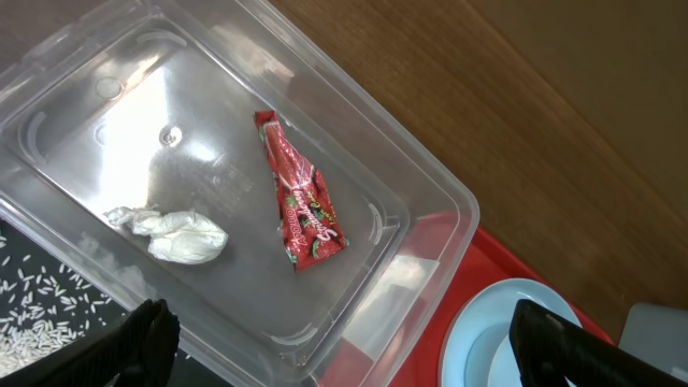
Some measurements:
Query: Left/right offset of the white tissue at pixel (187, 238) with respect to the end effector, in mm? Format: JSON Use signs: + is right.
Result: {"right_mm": -111}
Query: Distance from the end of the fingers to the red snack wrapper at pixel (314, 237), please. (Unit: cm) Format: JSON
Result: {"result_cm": 20.2}
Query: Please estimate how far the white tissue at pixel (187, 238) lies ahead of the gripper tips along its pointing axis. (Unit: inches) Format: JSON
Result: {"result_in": 5.4}
